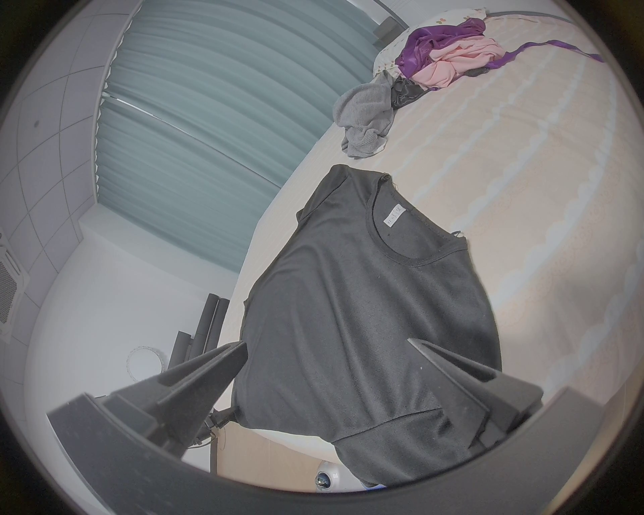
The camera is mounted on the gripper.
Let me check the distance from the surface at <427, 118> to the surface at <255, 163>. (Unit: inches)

Just about 63.3in.

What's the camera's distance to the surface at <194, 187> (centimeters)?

About 156.0cm from the camera.

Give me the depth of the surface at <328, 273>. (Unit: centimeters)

Roughly 28.2cm.

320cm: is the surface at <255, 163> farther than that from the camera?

no

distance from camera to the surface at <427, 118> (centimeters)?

24.1cm, roughly.

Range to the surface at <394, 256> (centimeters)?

Somewhere near 19.4cm.

